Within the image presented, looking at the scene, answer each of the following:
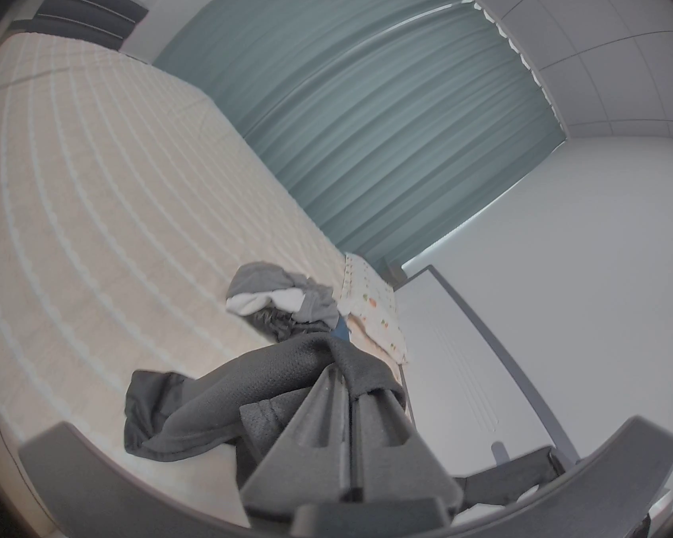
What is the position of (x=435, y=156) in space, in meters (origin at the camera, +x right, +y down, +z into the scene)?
(0.781, -0.890, 1.392)

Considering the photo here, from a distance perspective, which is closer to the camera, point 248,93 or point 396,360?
point 396,360

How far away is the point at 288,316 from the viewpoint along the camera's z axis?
1.420ft

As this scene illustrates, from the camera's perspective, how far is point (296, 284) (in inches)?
19.43

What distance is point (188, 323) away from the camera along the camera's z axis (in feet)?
1.01

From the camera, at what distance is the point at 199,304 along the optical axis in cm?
34.7

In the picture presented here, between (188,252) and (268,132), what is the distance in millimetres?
1498

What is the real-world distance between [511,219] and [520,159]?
783 millimetres

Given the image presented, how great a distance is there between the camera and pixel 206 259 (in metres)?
0.42

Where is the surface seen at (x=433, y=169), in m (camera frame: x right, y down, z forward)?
(0.769, -0.791, 1.436)

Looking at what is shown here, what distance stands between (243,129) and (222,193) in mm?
1255

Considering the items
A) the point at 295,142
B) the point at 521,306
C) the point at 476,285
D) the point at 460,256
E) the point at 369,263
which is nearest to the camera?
the point at 521,306

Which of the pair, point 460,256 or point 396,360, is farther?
point 460,256

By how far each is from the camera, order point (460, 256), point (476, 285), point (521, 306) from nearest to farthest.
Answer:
1. point (521, 306)
2. point (476, 285)
3. point (460, 256)

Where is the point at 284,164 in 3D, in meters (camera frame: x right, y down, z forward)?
(-0.430, -0.835, 1.519)

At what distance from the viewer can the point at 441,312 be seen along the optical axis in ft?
3.25

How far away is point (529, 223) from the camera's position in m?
0.96

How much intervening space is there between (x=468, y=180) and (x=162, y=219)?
192.7cm

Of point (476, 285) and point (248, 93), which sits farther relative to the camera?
point (248, 93)

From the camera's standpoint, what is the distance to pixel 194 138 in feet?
2.08

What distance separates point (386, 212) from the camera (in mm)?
1612

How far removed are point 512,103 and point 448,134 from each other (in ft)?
2.56

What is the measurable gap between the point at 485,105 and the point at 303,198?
1754 mm
